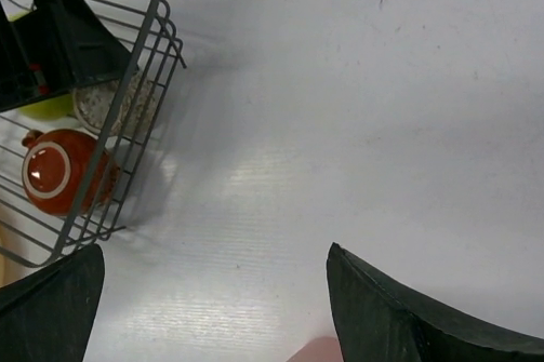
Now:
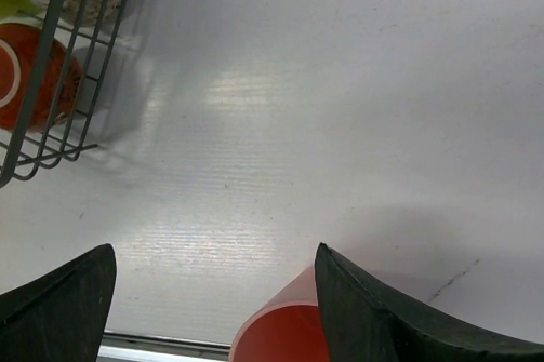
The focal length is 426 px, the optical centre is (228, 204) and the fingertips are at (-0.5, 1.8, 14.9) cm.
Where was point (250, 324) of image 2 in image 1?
out of view
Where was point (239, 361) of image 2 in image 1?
out of view
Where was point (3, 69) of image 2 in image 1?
[56, 167]
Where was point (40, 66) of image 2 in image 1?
[92, 169]
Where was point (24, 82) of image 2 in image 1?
[76, 180]
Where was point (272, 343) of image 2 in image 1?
out of view
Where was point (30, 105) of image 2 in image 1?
[81, 199]
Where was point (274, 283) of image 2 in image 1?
[280, 356]
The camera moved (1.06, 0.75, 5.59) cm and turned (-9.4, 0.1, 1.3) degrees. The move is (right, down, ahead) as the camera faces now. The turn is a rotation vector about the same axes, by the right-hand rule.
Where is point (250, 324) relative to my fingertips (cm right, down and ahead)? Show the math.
In image 1: out of view, so can't triangulate
Depth by eye ~ 21.8 cm
Right of the camera = (x - centre x) * depth / focal length = (250 - 228) * 21.8 / 426 = 1.1 cm
Down from the camera = (y - centre y) * depth / focal length = (324 - 204) * 21.8 / 426 = 6.1 cm
Offset = (right, down, depth) - fingertips = (1.1, 6.1, 21.8) - (-0.5, 1.8, 14.9) = (1.6, 4.3, 6.9) cm
Would the fingertips close on that exact spot? no
